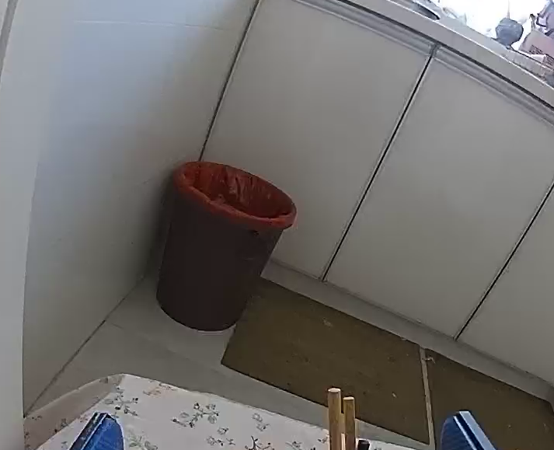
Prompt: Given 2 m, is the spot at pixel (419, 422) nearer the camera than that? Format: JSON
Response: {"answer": true}

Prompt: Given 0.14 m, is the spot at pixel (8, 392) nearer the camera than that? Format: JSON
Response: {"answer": false}

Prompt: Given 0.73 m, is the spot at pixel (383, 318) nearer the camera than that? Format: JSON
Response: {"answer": false}

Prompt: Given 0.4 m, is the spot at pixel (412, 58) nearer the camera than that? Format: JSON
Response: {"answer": false}

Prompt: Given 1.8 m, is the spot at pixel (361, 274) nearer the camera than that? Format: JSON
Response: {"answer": true}

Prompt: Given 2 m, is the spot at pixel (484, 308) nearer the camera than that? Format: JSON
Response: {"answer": true}

